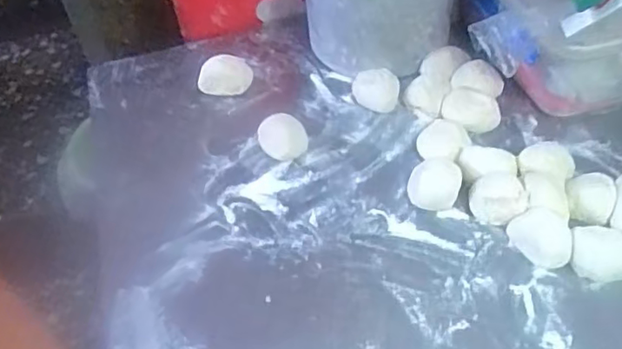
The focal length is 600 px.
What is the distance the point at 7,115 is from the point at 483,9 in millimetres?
1990

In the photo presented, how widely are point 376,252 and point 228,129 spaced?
26.5 centimetres

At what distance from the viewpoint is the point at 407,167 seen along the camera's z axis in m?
0.690

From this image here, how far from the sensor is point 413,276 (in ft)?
1.982

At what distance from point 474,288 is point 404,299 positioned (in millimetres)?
71

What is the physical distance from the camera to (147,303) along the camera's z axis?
611mm

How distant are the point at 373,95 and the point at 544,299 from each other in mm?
326

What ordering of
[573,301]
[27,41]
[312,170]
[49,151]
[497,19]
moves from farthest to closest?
[27,41] → [49,151] → [312,170] → [497,19] → [573,301]

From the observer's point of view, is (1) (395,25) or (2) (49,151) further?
(2) (49,151)

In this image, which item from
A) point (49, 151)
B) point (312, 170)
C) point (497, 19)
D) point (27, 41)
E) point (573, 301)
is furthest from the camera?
point (27, 41)

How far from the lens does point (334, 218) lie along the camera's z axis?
26.08 inches

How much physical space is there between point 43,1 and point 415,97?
7.720 ft

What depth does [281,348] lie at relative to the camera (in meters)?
0.568

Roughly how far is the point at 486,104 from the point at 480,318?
269mm

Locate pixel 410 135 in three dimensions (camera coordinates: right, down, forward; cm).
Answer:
(12.2, -4.7, 73.2)

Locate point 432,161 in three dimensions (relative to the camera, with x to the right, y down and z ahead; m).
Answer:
(0.137, -0.014, 0.674)

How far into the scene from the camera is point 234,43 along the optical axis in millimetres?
914

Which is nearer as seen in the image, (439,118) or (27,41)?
(439,118)

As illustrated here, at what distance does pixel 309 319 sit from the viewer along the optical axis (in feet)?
1.936

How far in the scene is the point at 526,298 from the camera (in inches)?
22.82

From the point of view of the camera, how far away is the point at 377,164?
707mm

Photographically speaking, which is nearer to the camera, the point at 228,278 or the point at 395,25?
the point at 228,278

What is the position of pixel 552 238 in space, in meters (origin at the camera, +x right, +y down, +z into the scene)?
(0.245, 0.065, 0.607)
